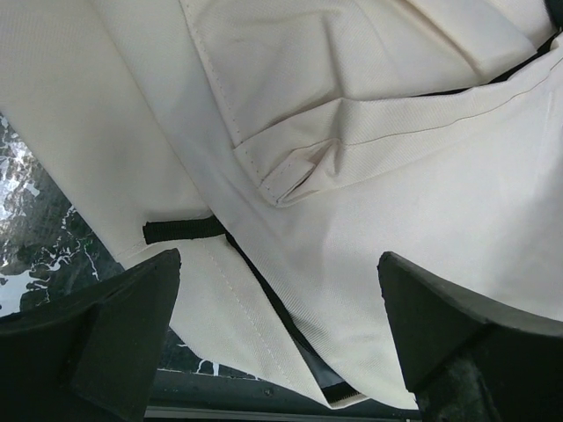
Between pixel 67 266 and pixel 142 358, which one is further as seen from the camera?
pixel 67 266

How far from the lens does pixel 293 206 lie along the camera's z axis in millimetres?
179

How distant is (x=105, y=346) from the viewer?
87 millimetres

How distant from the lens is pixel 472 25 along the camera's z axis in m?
0.19

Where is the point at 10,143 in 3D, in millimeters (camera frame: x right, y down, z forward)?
(-137, -35, 170)

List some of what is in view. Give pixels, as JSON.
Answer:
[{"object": "student bag", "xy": [369, 167]}]

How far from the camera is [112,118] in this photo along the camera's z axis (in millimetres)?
161

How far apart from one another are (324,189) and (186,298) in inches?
3.77

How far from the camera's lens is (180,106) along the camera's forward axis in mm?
163

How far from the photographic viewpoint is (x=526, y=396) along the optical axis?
6.2 cm

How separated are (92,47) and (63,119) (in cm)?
3.5

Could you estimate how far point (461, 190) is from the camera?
21.5cm

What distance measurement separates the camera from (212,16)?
15.6 cm

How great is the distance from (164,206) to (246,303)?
0.07m

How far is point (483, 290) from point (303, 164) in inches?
6.76

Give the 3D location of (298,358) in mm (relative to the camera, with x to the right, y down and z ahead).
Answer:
(9, 86, 203)

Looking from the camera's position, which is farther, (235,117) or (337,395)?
(337,395)

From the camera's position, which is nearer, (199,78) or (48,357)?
(48,357)
